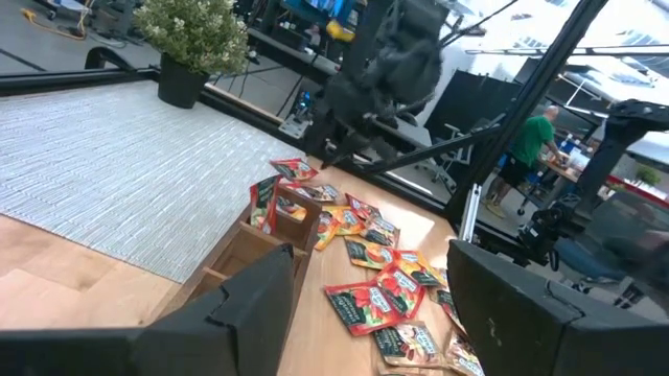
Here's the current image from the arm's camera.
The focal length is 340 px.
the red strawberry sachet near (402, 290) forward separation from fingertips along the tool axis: 0.259 m
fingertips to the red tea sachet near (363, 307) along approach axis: 0.201 m
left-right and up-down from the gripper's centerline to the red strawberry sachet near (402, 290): 0.071 m right, 0.206 m down
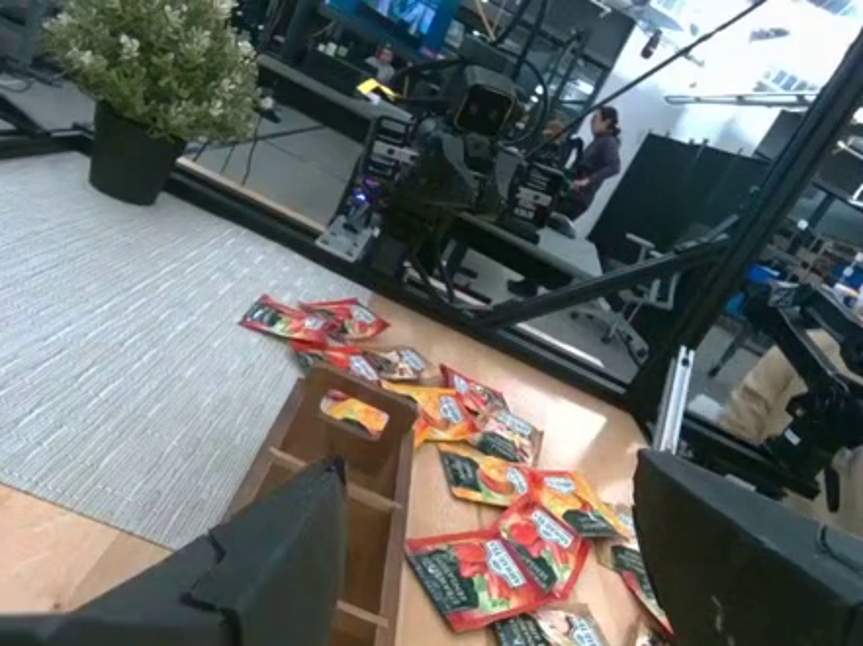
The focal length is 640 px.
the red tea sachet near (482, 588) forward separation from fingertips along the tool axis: 0.195 m
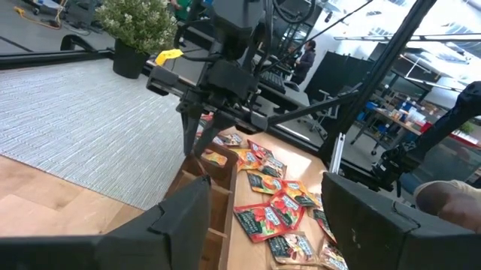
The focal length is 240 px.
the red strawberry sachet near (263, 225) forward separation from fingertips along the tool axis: 0.195 m
